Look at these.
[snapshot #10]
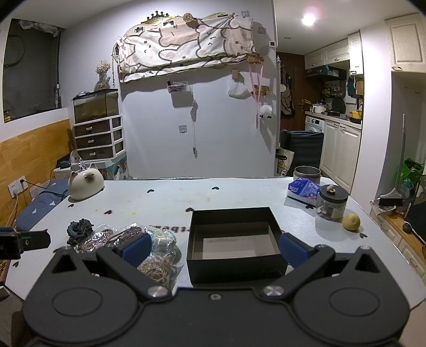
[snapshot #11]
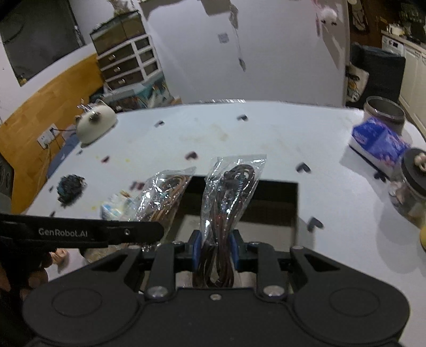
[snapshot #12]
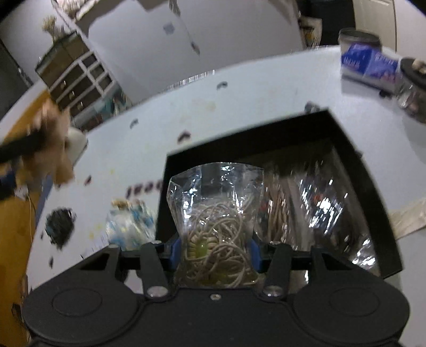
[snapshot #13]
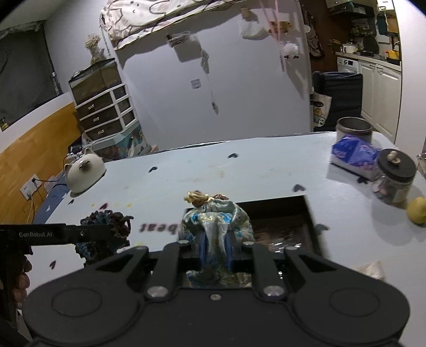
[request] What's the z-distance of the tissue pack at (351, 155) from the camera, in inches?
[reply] 15.1 in
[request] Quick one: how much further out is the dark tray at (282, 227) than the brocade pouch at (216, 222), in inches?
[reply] 7.7 in
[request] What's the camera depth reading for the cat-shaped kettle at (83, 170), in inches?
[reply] 24.3 in
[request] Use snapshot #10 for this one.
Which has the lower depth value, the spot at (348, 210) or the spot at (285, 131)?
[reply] the spot at (348, 210)
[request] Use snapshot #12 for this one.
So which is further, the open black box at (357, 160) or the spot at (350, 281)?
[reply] the open black box at (357, 160)
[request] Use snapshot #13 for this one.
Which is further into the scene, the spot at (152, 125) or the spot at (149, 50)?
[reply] the spot at (152, 125)
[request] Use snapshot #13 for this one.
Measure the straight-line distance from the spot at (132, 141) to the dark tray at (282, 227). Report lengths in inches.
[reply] 47.2 in
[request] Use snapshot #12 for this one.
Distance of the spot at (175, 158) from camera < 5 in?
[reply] no
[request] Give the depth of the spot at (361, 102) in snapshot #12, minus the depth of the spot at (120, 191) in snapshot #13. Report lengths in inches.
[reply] -12.6 in
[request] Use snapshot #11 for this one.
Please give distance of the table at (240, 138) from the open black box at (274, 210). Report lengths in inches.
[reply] 8.6 in
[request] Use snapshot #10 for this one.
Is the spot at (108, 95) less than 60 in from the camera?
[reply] yes
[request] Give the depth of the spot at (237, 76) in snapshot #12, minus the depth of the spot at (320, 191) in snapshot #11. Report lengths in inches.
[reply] 5.1 in
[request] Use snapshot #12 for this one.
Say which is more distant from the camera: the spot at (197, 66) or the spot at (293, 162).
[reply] the spot at (197, 66)
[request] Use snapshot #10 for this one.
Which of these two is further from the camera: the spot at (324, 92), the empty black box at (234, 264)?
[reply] the spot at (324, 92)
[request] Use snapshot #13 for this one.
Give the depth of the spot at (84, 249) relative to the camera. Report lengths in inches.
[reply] 7.1 in
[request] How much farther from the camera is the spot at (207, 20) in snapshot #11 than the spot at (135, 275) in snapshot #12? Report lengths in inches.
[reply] 23.3 in
